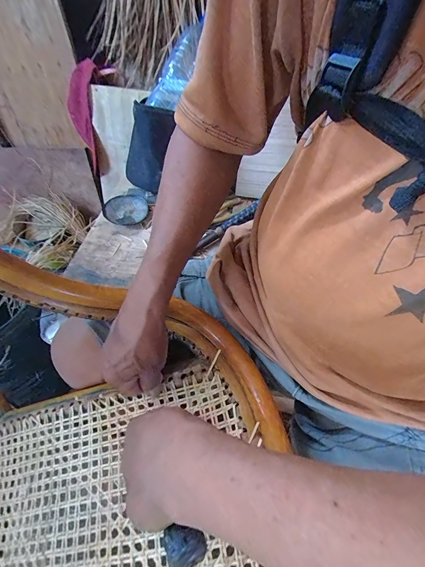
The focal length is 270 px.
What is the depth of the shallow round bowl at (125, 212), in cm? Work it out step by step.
Edge pixels: (102, 210), (149, 210)
Real span ~ 10.7 cm
Apparent span = 149 - 102 = 47 px
Distance from the camera = focal length * real span / apparent span = 270 * 10.7 / 47 = 61.5 cm
